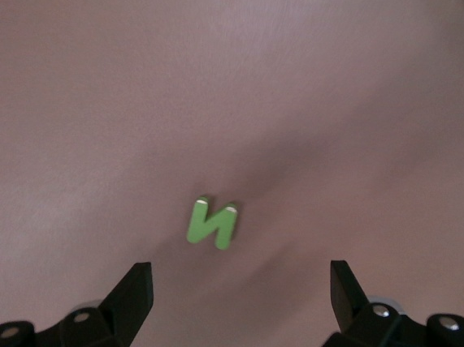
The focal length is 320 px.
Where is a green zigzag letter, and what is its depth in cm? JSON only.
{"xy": [221, 221], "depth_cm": 21.8}
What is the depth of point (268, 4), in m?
0.206
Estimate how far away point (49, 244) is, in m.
0.218
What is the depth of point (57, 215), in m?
0.216
